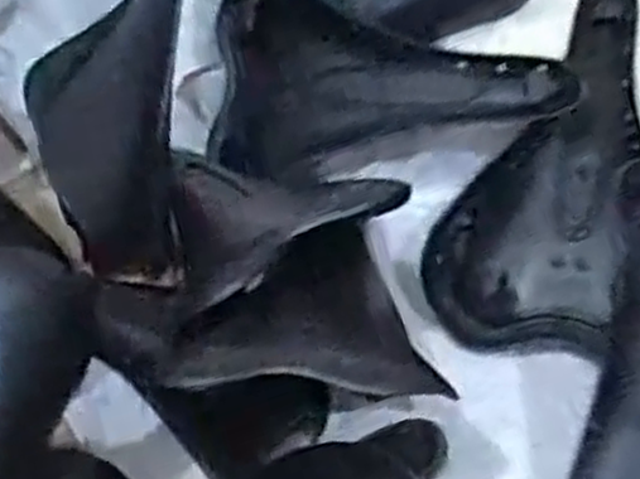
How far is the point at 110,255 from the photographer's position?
24.12 inches

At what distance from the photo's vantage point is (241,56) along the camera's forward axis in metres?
0.680

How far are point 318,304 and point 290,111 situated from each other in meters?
0.190

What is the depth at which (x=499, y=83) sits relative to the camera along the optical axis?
2.049 feet

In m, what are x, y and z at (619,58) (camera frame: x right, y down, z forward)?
(0.186, -0.112, 0.622)

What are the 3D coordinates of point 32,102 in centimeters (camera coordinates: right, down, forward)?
(-16.7, -7.9, 57.9)

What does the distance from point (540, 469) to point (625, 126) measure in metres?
0.217

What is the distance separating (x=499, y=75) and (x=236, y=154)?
188 millimetres

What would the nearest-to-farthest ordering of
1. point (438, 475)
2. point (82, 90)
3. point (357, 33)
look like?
point (438, 475), point (82, 90), point (357, 33)

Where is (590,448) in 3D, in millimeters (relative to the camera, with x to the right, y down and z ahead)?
(135, 104, 492)

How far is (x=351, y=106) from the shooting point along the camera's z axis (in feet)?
2.195

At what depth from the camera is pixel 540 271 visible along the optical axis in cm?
59.6

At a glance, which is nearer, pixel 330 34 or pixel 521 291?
pixel 521 291

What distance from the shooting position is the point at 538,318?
0.569 meters

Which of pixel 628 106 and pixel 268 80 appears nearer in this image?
pixel 628 106

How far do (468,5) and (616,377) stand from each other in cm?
27.1

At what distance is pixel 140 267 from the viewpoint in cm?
62.5

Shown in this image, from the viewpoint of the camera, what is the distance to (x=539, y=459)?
1.747 ft

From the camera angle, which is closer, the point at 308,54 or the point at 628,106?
the point at 628,106

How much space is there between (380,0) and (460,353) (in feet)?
0.788

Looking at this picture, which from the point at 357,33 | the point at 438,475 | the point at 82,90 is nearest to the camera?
the point at 438,475

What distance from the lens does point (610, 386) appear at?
1.611ft

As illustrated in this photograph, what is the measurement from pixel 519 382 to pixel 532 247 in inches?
3.33
